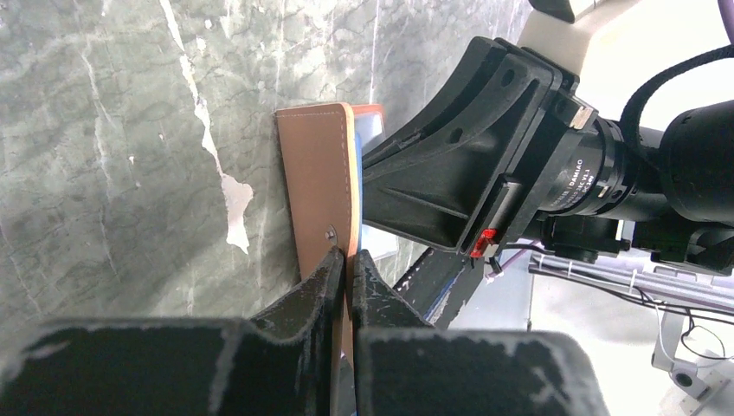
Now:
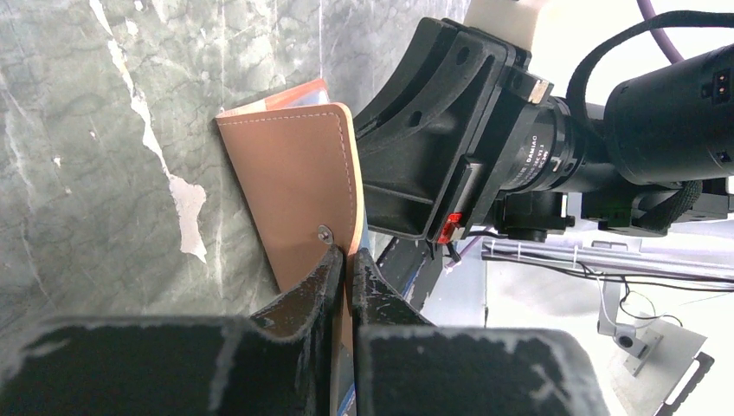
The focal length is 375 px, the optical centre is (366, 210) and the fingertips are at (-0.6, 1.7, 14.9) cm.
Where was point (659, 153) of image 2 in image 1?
[717, 192]
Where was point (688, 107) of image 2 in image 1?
out of view
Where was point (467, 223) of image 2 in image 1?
[502, 240]
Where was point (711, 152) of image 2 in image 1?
out of view
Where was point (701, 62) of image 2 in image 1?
out of view
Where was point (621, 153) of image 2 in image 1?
[674, 187]
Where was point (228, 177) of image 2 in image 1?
[275, 177]
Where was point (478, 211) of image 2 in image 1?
[513, 229]
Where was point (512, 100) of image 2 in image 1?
[555, 124]
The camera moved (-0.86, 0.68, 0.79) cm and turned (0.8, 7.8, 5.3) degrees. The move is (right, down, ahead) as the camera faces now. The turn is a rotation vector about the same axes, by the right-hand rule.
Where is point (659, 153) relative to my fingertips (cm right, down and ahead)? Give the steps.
In image 1: (717, 192)
Lens distortion: small
Corrected for the turn = (717, 192) rotated by (-0.8, -7.8, -5.3) degrees = (629, 172)
Parallax in x = 629 - 659 = -30 px
Pixels from centre = 629 - 366 = 263 px
Depth = (focal length * move right - pixels from centre * move ahead) / parallax = (375 * (-0.86) - 263 * 0.79) / (-30) = (-322.5 - 207.77) / (-30) = -530.27 / (-30) = 17.7 cm
Right of the camera: about 14.0 cm
Down from the camera: about -2.7 cm
From the fingertips = (right, down, depth) - fingertips = (14.0, -2.7, 17.7) - (-0.6, 1.7, 14.9) = (14.6, -4.4, 2.8) cm
If I closed now, would that point be between the fingertips? no
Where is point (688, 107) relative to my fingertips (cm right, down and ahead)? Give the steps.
In image 1: out of view, so can't triangulate
Depth by eye: about 15.6 cm
Right of the camera: about 13.6 cm
Down from the camera: about -4.4 cm
From the fingertips = (right, down, depth) - fingertips = (13.6, -4.4, 15.6) - (-0.6, 1.7, 14.9) = (14.2, -6.1, 0.7) cm
If I closed now, would that point be between the fingertips? no
